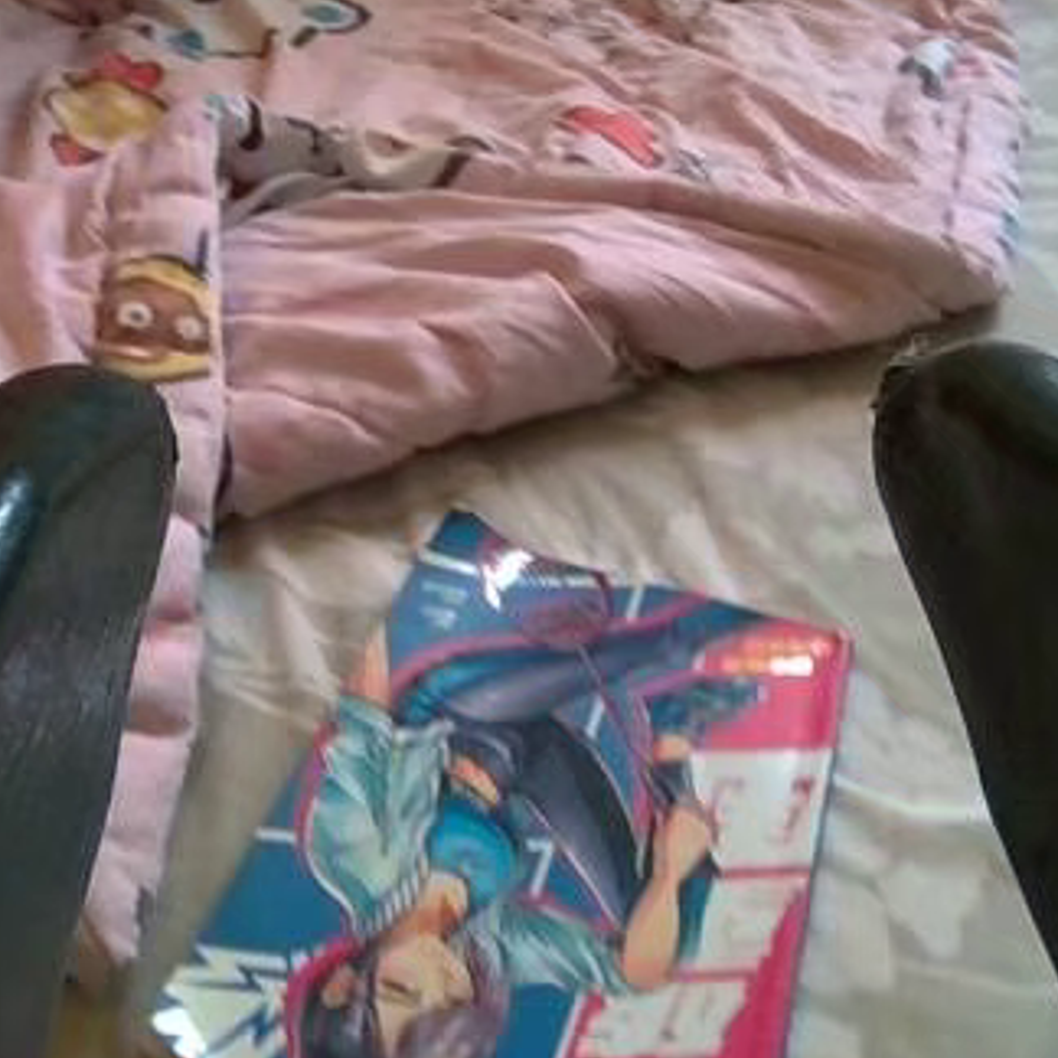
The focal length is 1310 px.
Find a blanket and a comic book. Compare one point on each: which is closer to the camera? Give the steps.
Blanket: at (400, 158), depth ≈ 66.2 cm
Comic book: at (491, 958), depth ≈ 34.1 cm
Compare the depths: 34.1 < 66.2
Closer to the camera: comic book
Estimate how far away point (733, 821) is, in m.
0.383
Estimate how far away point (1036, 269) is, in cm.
68.7
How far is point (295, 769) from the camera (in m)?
0.380
